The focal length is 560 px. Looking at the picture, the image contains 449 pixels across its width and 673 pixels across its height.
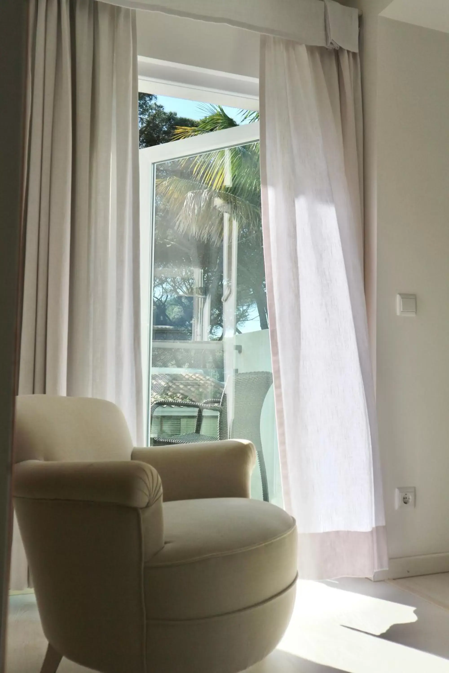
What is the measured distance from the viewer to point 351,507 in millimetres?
2488

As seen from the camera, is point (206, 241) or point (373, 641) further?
point (206, 241)

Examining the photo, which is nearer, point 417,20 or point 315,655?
point 315,655

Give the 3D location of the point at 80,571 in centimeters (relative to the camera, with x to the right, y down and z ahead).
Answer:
(-35, 58, 138)

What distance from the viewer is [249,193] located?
2.97 metres

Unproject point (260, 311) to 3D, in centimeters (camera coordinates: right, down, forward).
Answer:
(19, -13, 295)

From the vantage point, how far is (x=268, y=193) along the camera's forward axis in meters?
2.60

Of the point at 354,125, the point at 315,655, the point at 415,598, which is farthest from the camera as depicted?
the point at 354,125

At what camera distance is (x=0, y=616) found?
0.20 metres

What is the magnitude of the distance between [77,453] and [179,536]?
1.63 ft

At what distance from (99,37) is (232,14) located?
2.01 feet

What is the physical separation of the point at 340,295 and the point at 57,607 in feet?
5.68

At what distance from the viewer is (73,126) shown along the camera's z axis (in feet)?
7.80

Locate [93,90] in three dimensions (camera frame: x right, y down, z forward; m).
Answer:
(-0.56, -1.06, 2.42)

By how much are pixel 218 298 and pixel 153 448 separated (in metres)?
1.07

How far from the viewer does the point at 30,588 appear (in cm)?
224

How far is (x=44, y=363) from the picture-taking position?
227cm

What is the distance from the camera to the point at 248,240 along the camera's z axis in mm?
2949

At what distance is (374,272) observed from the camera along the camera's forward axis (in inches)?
106

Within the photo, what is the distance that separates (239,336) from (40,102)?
4.63 ft

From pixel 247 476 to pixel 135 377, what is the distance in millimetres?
662

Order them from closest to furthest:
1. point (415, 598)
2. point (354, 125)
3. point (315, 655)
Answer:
1. point (315, 655)
2. point (415, 598)
3. point (354, 125)
